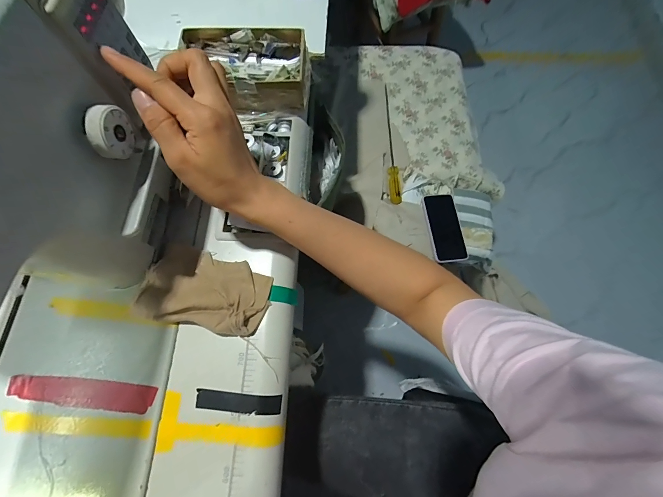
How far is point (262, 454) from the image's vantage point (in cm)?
28.6

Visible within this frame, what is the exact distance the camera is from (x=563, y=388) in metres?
0.173

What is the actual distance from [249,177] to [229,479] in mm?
277

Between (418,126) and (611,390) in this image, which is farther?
(418,126)

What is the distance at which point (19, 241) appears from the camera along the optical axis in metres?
0.195

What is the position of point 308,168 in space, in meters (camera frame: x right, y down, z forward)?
(-0.031, -0.107, 0.405)

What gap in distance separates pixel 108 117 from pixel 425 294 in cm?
32.2

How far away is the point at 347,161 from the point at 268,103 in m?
0.412

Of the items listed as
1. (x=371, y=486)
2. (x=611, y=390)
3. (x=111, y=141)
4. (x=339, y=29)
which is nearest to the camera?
(x=611, y=390)

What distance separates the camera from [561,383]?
17.5 cm

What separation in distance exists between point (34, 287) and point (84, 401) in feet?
0.471

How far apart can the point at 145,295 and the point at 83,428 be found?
134 millimetres

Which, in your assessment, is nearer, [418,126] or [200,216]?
[200,216]

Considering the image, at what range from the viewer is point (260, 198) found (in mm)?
280

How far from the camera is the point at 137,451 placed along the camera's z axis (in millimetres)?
283

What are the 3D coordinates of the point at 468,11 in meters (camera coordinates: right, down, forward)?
(0.684, -1.185, 1.506)

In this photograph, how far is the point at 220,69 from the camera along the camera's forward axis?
0.904 feet

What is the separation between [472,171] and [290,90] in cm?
57.5

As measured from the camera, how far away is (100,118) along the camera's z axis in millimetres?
224

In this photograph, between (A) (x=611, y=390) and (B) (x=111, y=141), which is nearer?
(A) (x=611, y=390)

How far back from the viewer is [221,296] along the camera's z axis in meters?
0.308

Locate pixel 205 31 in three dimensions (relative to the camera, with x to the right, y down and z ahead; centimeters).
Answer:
(-16.9, -28.9, 40.1)

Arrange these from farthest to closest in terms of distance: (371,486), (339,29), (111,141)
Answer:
(339,29) > (371,486) > (111,141)
